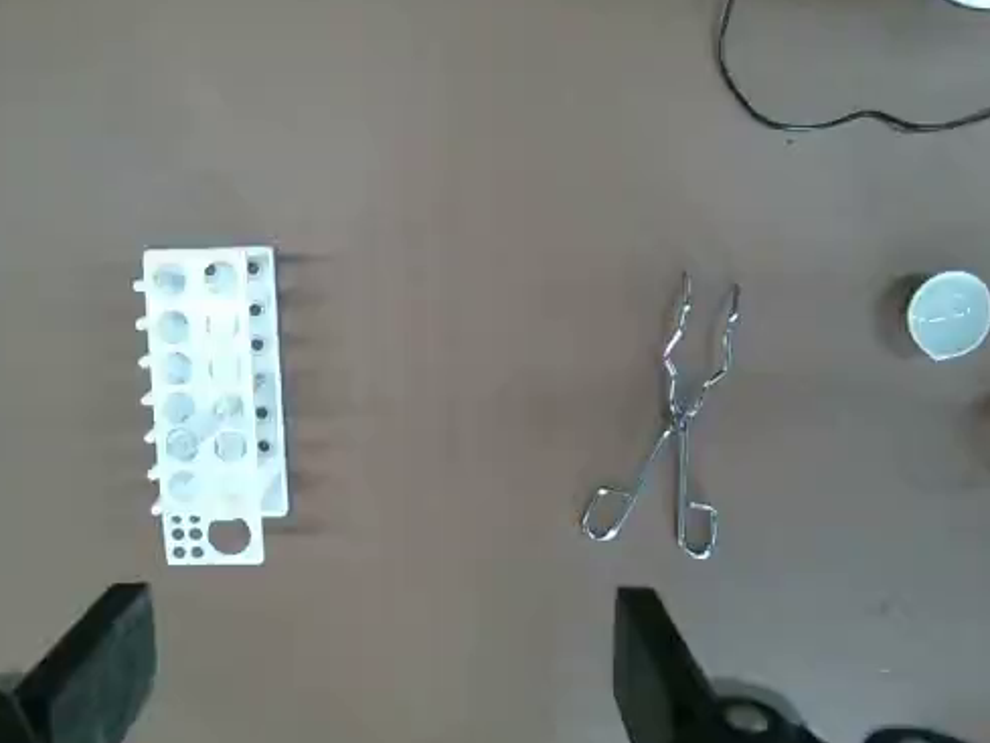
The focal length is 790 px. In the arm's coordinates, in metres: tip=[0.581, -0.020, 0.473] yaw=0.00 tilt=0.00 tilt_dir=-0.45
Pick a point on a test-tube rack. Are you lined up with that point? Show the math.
Test-tube rack: pixel (209, 407)
Going straight down, the gripper lands at: (429, 330)
Offset right in the image ≈ -0.150 m
Offset up in the image ≈ -0.044 m
Image right, in the arm's axes = (cos(yaw), sin(yaw)) = (cos(0.00), sin(0.00)) = (1.000, 0.000)
Image up, in the arm's axes = (-sin(yaw), cos(yaw)) = (0.000, 1.000)
Move = offset right × image right + offset up × image up = -0.150 × (1.000, 0.000) + (-0.044) × (0.000, 1.000) = (-0.150, -0.044) m
New position = tip + move = (0.581, -0.020) + (-0.150, -0.044) = (0.431, -0.064) m
Length of the move = √((-0.150)² + (-0.044)²) = 0.156 m
Lined up (within 0.02 m)? 0.156 ≥ 0.02, so no
